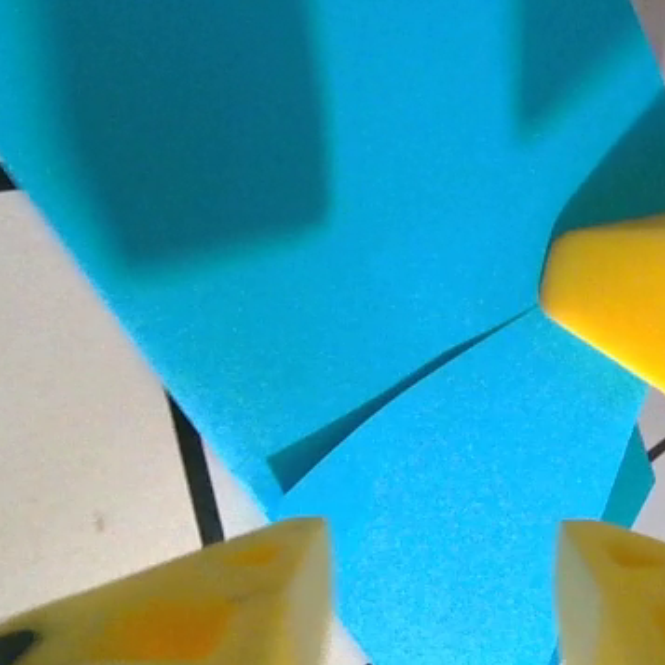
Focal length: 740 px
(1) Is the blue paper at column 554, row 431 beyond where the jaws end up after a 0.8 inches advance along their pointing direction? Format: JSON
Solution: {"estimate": true}
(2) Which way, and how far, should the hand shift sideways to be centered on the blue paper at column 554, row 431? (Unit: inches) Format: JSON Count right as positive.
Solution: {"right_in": 0.9}
